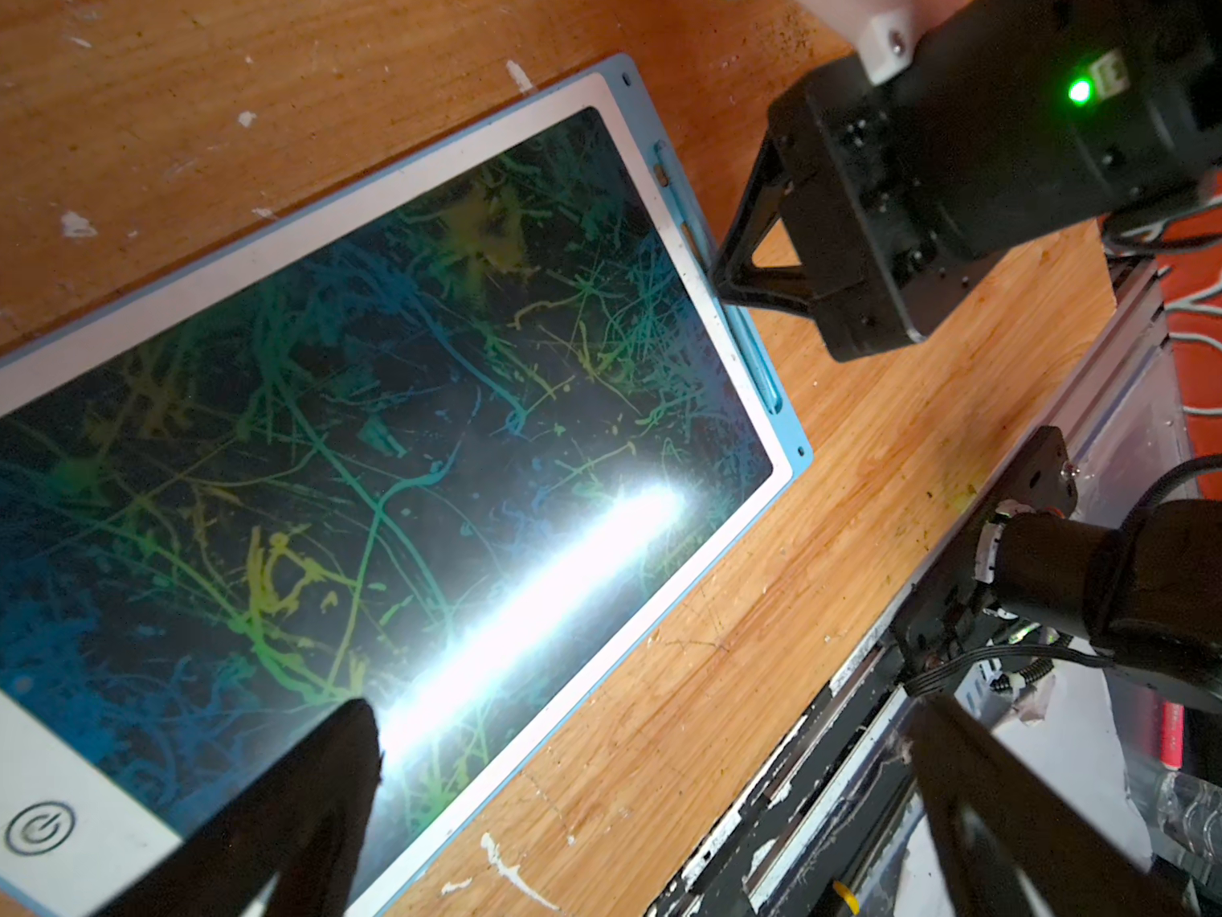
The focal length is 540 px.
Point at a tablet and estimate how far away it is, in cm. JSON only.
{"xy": [390, 463], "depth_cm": 17.9}
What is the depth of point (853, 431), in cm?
29.2
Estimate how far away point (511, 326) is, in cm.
19.7
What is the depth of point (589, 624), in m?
0.218
